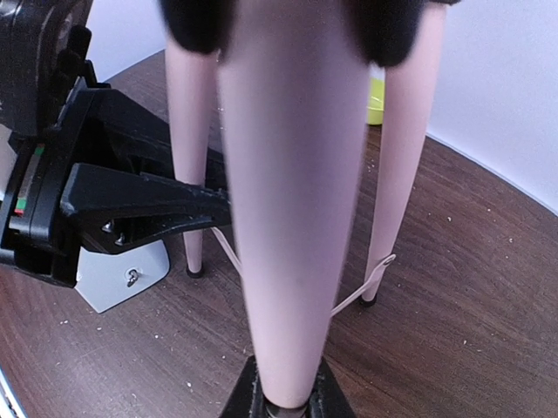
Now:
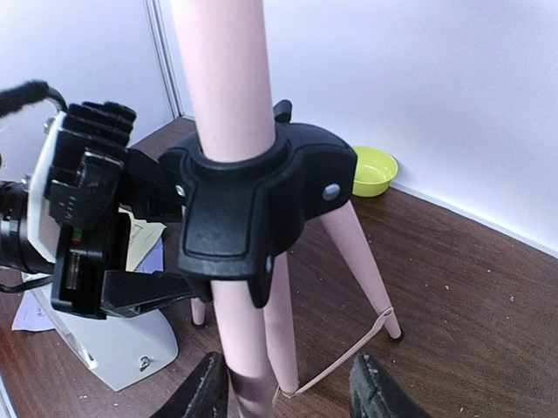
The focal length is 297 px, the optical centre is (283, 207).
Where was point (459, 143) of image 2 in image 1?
[466, 83]
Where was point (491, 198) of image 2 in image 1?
[492, 142]
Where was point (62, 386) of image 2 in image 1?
[41, 311]
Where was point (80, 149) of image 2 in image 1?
moved
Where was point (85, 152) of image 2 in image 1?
moved
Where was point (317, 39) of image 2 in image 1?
out of view
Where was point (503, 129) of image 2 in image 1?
[511, 75]
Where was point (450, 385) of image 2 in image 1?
[454, 315]
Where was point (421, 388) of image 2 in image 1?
[426, 316]
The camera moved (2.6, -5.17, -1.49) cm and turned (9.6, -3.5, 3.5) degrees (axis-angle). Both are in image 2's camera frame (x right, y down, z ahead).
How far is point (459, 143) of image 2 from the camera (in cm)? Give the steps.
Match in image 1: (466, 83)
Lens distortion: too large to triangulate
Depth by eye ≈ 42.6 cm
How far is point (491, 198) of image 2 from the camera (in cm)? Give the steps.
Match in image 1: (492, 142)
Lens distortion: too large to triangulate
Depth by eye ≈ 43.6 cm
